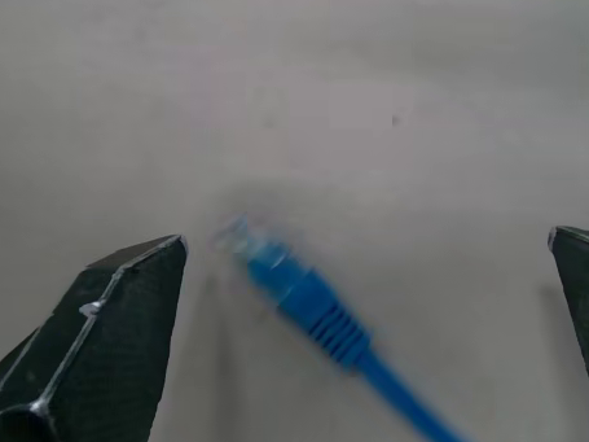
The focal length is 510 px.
> Estimate the camera's range to the spot at (219, 276).
That's 112 mm.
> Need depth of the spot at (176, 167) from the camera.
The spot at (176, 167) sits about 120 mm away.
> From the camera, how far is the spot at (253, 99)?
It's about 126 mm away.
> Checking: how far is the spot at (339, 267) from my camera right now?
It's about 112 mm away.
> The spot at (366, 345) is how far from the camera?
Around 106 mm.
> What is the depth value of the spot at (258, 11)?
About 134 mm.
> Estimate the real-world distance between the spot at (253, 99) and the spot at (258, 11).
Around 27 mm, point to point.
> What's the range from the camera to the spot at (126, 213)?
Depth: 115 mm.
